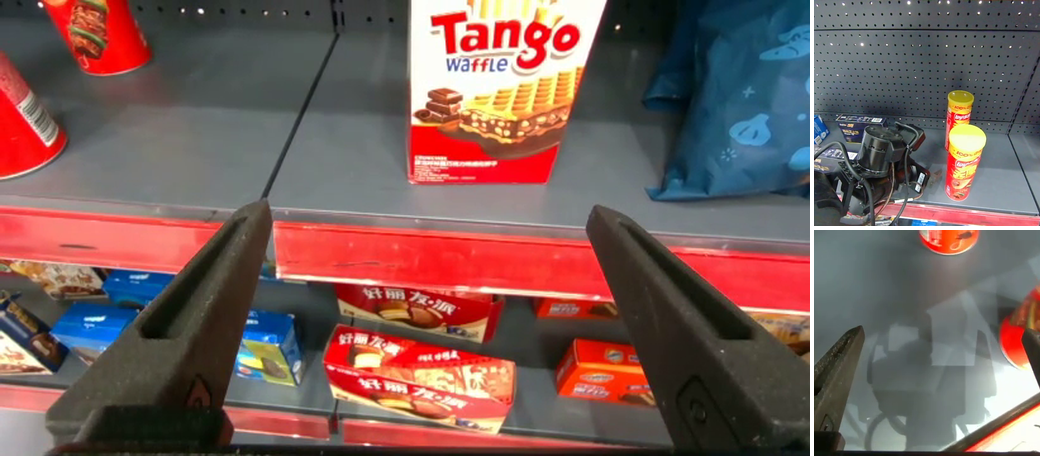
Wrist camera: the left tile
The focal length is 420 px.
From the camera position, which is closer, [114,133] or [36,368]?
[114,133]

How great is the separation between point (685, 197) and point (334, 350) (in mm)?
423

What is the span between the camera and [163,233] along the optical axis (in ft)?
0.949

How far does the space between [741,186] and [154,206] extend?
39.2 centimetres

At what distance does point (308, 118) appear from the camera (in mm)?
364

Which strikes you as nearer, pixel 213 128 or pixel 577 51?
pixel 577 51

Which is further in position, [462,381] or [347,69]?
[462,381]

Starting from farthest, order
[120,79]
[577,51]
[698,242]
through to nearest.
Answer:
[120,79] > [698,242] > [577,51]

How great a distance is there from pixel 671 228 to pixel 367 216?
0.202 meters

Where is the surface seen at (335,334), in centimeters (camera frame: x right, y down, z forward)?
(-8.9, 14.2, 55.3)

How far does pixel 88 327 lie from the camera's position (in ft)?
1.792

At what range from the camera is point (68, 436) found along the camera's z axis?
0.062 metres

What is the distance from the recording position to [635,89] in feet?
1.275

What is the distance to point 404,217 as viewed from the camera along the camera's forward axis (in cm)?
28.2

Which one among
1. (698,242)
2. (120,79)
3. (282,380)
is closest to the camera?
(698,242)

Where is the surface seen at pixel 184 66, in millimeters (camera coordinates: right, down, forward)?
(-226, -167, 431)

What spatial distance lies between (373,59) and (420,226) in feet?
0.766

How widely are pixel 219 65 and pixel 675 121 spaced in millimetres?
437

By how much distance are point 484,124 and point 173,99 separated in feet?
0.975

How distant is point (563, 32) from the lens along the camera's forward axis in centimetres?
22.2

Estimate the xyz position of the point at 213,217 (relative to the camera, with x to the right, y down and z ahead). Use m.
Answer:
(-0.133, -0.006, 0.290)

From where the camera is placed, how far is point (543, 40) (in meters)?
0.225

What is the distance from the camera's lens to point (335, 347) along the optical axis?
54.3cm
